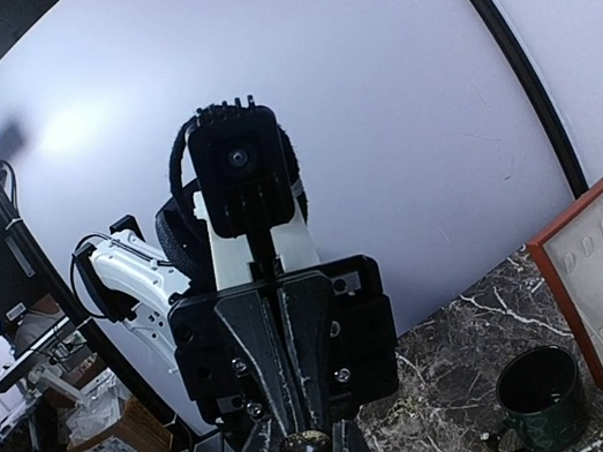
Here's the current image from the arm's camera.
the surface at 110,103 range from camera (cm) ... 64.7
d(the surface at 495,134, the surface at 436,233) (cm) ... 23.1
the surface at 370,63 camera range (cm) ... 66.3
